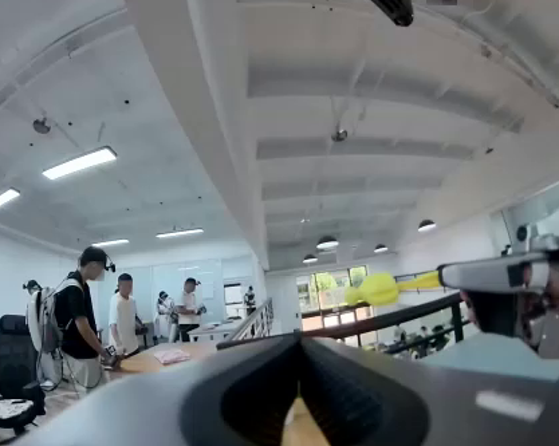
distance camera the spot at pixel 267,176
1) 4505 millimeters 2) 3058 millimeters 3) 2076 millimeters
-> 1
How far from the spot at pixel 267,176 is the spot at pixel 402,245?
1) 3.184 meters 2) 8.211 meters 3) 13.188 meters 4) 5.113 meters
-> 4
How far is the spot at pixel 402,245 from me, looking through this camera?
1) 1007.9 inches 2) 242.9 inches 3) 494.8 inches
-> 2
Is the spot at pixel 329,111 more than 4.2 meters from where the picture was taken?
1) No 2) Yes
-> 1
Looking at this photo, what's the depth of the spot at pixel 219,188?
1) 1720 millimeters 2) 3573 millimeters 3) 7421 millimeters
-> 1
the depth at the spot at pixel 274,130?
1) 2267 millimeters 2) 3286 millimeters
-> 2
